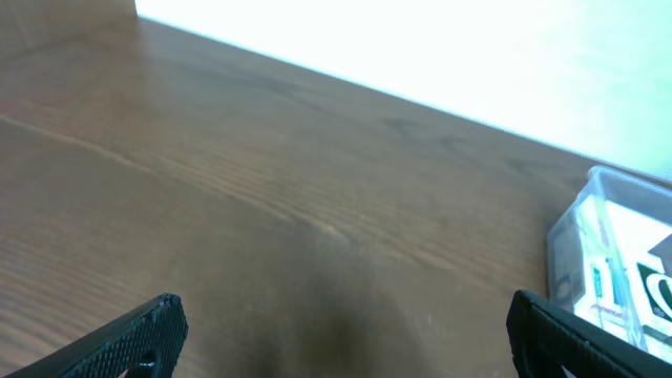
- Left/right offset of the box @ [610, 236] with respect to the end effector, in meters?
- Right 0.229 m.
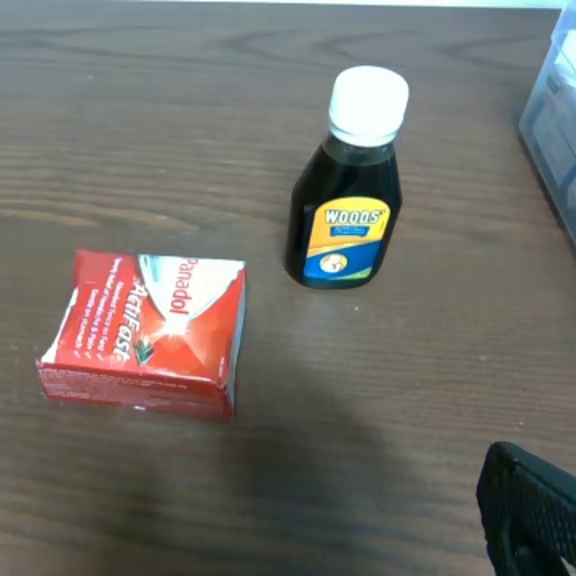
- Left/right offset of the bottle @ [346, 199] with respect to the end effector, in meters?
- Right 0.057 m.
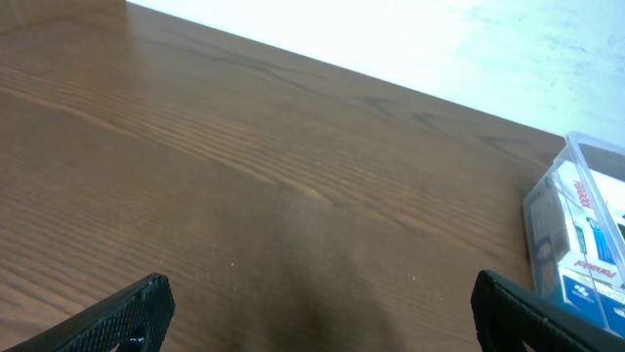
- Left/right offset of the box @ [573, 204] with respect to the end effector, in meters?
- Right 0.256 m.
